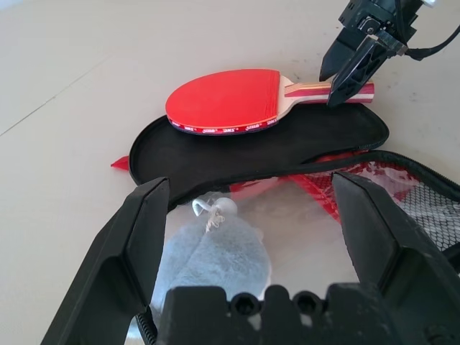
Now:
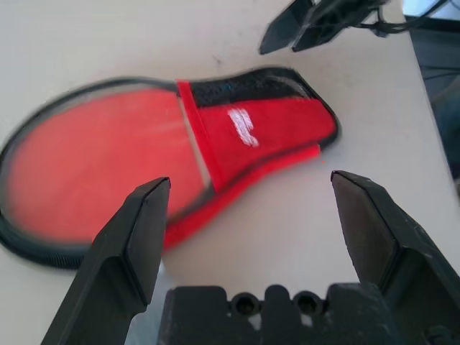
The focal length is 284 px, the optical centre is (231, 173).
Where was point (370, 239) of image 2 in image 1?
on the gripper
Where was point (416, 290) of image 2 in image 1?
on the gripper
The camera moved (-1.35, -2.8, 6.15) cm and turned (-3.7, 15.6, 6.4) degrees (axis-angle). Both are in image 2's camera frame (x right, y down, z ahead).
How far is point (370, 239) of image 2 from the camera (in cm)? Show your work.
Same point in image 1: it moves with the camera, so can't triangulate
Depth ~ 8.8 cm
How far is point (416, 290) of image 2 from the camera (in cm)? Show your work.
Same point in image 1: it moves with the camera, so can't triangulate
Depth ~ 7.2 cm
